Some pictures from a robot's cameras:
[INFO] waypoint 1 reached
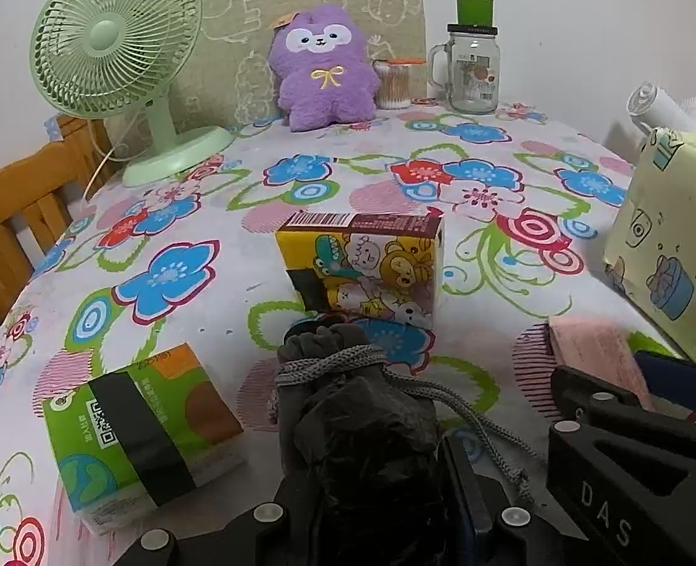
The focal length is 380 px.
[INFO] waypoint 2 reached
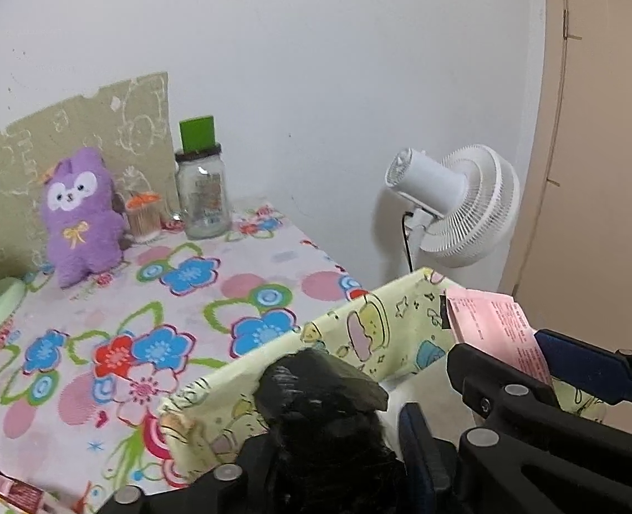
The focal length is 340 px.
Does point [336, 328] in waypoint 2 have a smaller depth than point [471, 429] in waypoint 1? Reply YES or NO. NO
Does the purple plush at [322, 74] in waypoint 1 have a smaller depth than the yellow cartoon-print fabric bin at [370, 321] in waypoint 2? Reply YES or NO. NO
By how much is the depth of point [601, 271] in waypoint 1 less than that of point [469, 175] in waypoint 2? 455 mm
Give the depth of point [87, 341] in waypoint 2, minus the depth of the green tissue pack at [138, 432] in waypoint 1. 206 mm
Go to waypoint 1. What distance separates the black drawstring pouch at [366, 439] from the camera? 71 mm
